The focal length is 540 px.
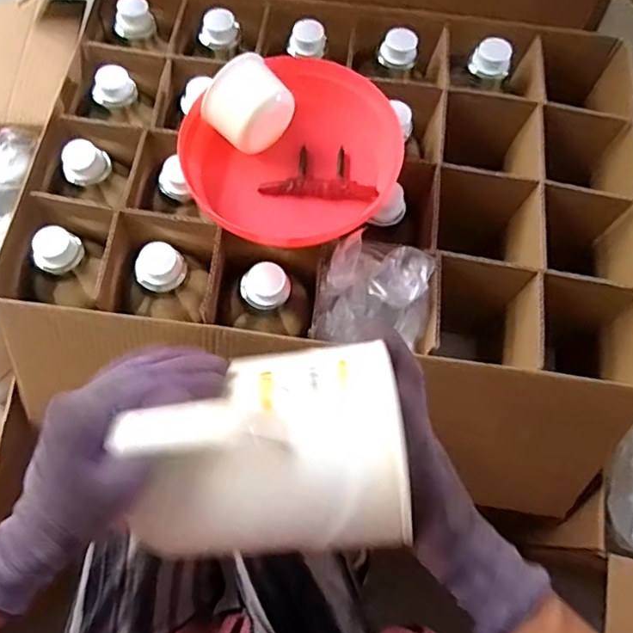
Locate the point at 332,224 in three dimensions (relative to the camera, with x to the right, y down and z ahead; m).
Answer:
(0.015, -0.095, 0.567)

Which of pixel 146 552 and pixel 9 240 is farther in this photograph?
pixel 9 240

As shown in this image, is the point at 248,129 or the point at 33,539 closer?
the point at 33,539

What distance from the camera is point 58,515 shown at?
27.5cm

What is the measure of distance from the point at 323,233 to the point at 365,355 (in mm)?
245

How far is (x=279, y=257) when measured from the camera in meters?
0.62

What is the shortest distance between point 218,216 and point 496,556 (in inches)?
15.90

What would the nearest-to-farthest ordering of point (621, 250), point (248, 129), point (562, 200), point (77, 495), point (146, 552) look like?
point (77, 495)
point (146, 552)
point (248, 129)
point (621, 250)
point (562, 200)

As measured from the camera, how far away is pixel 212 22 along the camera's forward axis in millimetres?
686

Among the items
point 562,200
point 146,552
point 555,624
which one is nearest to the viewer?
point 555,624

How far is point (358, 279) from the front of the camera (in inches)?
22.55

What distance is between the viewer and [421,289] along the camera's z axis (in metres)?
0.56

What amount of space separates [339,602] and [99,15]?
76.3 centimetres

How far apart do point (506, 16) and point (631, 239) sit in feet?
1.05

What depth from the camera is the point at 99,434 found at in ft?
0.93

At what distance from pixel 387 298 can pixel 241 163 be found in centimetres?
22.5

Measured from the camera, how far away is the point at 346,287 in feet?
1.87

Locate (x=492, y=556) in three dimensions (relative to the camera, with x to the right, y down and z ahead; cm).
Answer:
(10.0, 13.7, 31.8)

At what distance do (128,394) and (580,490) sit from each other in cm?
56.4

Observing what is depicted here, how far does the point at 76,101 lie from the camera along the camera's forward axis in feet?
2.23

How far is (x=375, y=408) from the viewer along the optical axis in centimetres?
30.4

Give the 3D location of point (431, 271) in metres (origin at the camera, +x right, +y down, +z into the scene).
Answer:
(0.116, -0.046, 0.570)

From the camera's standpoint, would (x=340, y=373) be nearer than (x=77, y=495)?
No
